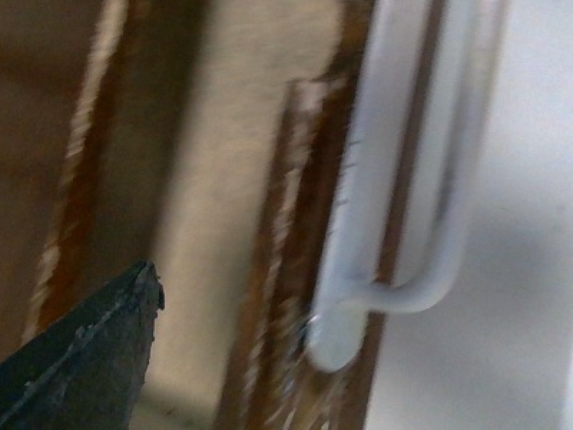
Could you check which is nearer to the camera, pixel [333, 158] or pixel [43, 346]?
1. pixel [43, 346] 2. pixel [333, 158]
1
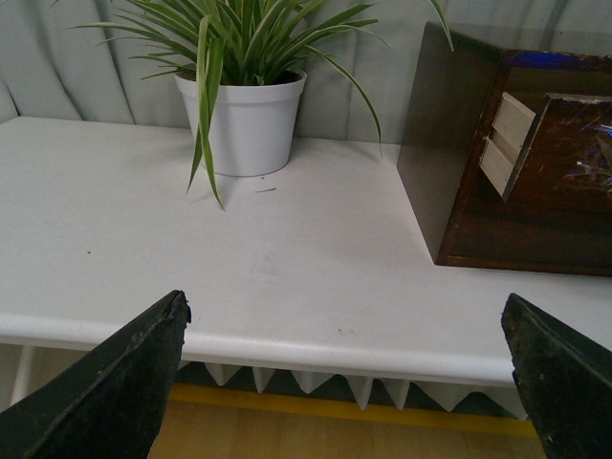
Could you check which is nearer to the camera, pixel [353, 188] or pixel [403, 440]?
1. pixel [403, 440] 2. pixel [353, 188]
2
